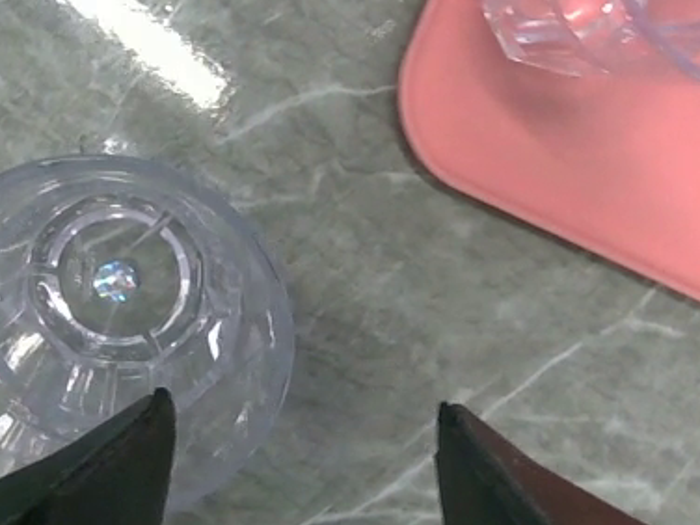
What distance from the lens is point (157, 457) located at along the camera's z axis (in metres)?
0.132

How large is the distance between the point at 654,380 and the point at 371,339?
126 millimetres

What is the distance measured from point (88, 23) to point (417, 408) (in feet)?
0.571

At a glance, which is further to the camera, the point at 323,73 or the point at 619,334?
the point at 619,334

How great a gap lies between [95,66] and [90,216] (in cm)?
4.7

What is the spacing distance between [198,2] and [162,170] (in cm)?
5.3

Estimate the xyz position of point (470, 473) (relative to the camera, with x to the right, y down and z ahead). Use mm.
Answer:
(19, 33, 112)

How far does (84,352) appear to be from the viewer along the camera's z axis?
241 mm

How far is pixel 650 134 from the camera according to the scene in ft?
0.918

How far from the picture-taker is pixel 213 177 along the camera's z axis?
0.243 m

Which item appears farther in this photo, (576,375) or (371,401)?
(576,375)

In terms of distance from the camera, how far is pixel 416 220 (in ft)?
0.866

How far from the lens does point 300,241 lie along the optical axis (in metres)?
0.254

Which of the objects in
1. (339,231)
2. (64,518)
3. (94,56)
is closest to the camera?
(64,518)

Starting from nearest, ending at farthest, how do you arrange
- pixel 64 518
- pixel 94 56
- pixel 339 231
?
pixel 64 518, pixel 94 56, pixel 339 231

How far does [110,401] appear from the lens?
0.246 m

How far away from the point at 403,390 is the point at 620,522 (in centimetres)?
19.0

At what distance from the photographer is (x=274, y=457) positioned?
0.870 feet

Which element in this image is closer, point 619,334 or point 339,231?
point 339,231

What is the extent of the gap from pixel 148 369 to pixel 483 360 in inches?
4.93

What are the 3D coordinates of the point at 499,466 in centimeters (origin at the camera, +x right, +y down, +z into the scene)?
(2.2, 3.0, 10.4)

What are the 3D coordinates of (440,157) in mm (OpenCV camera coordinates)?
(31, -36, 257)

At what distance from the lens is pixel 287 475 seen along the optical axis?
10.53 inches
